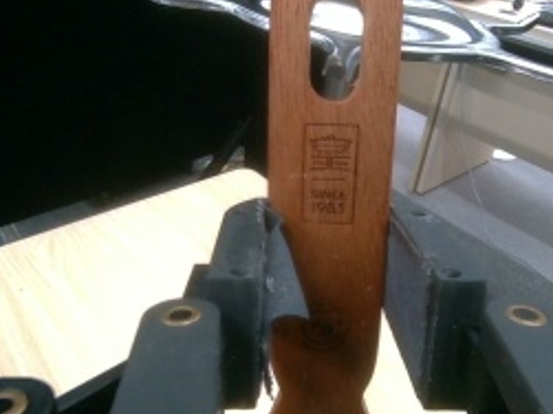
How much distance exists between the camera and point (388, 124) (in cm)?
9.0

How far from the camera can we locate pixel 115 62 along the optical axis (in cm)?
104.0

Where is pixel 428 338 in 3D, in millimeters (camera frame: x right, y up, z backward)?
(24, -21, -75)

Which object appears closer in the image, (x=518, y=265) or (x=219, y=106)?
(x=219, y=106)

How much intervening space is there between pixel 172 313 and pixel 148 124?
1.170 metres

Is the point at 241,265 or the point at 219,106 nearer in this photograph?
the point at 241,265

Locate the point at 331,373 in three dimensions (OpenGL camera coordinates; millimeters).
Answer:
(11, -34, -97)

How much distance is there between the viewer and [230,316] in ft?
0.242

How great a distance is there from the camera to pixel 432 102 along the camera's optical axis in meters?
1.694

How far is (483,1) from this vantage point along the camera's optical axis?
1.574 metres

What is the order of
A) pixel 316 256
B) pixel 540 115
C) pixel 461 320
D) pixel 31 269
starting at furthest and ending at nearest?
pixel 540 115, pixel 31 269, pixel 316 256, pixel 461 320

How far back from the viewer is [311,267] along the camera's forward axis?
95mm

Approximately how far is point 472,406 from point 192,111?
1.243 m

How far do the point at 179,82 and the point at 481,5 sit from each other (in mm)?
1006

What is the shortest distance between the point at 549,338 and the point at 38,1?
1.024 meters

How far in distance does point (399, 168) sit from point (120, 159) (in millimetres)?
1273

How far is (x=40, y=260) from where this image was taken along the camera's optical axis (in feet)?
1.976

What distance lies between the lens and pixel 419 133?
226.3cm

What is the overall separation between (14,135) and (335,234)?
1.036 metres

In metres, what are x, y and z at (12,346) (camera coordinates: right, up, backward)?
(-0.274, -0.146, -0.497)

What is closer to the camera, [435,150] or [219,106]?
[219,106]

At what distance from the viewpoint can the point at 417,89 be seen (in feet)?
5.704

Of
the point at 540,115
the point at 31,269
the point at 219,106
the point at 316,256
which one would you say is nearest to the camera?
the point at 316,256
